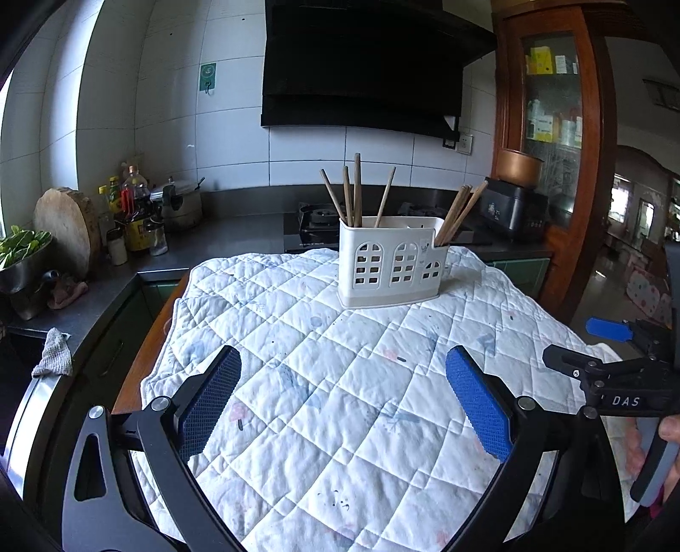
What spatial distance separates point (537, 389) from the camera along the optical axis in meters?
0.271

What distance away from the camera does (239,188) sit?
40.50 inches

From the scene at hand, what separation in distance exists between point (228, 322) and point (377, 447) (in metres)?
0.297

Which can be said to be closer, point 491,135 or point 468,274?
point 468,274

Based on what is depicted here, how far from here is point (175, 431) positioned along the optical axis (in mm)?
58

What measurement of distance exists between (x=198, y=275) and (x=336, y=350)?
0.377m

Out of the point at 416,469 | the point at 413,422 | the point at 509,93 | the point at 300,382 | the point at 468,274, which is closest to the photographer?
the point at 416,469

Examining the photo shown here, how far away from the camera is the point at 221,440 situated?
0.704 feet

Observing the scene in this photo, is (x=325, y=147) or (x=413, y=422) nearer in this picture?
(x=413, y=422)

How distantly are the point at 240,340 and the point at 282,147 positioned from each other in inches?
36.36

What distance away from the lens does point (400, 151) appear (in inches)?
44.29

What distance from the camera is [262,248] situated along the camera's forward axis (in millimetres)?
744

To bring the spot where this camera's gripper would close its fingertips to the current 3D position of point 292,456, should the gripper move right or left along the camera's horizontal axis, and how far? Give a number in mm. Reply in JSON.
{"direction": "left", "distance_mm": 50}

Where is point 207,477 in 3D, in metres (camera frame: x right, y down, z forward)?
(-0.132, 0.198, 0.171)

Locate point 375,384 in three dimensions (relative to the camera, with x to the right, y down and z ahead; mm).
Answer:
(39, 136, 302)

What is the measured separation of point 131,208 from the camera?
2.048 ft

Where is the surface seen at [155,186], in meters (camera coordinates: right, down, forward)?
(-0.864, -0.409, 0.931)

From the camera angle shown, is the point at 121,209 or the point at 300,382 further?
the point at 121,209

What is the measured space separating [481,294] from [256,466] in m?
0.511

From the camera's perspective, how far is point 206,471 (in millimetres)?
178

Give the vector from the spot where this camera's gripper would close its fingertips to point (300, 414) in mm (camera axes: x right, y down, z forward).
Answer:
(-47, 121, 130)

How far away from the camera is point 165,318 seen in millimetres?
402

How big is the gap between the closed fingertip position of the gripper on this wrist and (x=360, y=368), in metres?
0.217

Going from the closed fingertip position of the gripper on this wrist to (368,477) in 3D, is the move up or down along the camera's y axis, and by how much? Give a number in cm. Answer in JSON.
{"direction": "down", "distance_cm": 15.6}

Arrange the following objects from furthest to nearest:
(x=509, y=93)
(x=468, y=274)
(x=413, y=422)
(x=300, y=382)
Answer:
(x=509, y=93) → (x=468, y=274) → (x=300, y=382) → (x=413, y=422)

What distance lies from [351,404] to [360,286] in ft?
0.679

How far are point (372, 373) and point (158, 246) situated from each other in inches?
29.63
